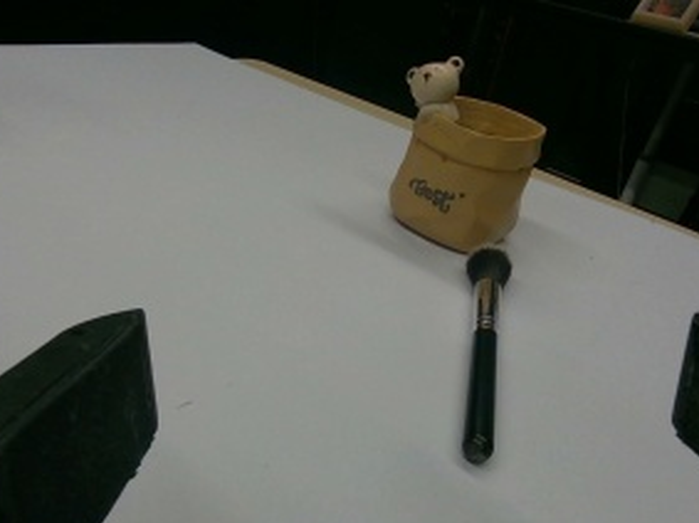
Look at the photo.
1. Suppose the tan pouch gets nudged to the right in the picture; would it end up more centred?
No.
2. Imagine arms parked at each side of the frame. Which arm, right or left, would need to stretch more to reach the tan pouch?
Left.
